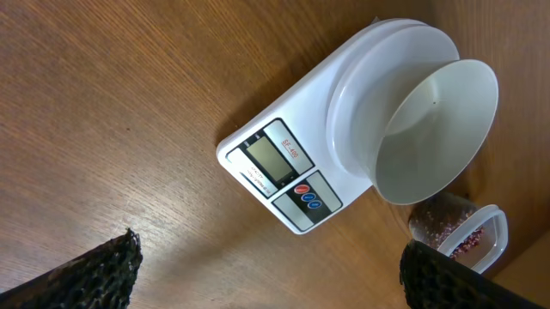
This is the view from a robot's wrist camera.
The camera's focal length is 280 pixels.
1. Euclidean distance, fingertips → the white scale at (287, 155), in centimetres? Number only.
15.4
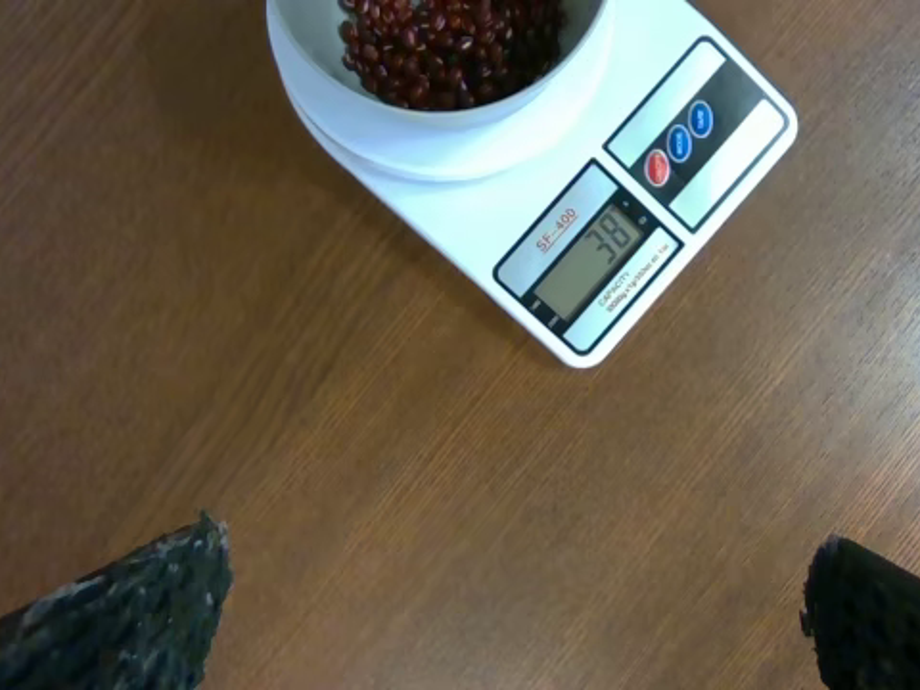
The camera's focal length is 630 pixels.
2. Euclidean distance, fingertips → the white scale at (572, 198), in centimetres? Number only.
20.1
